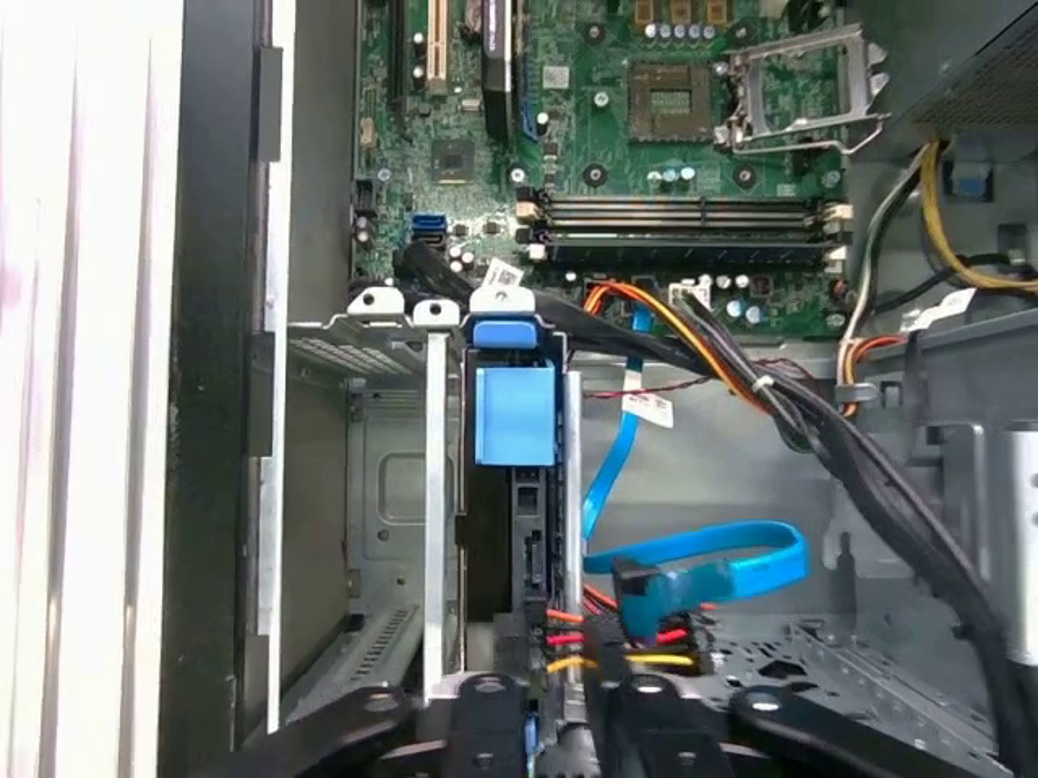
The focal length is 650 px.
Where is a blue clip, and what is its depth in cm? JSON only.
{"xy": [651, 592], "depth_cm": 18.1}
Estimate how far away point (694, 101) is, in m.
0.321
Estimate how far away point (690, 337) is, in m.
0.262
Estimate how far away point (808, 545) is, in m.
0.328
